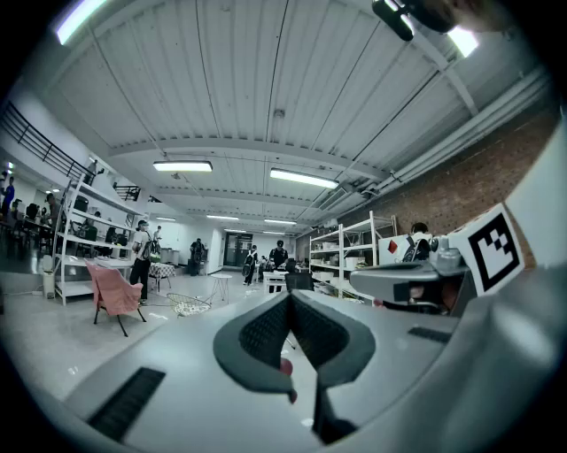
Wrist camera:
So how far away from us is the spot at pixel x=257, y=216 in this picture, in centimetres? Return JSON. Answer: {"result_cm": 513.4}
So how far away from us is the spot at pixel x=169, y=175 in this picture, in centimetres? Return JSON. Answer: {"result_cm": 264.2}
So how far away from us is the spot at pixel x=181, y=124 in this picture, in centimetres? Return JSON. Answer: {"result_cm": 139.3}
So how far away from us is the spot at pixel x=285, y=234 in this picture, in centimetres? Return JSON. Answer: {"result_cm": 541.2}
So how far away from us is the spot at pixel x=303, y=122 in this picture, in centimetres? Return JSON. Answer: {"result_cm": 152.9}
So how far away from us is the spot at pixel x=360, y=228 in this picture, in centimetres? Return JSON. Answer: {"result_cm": 264.9}
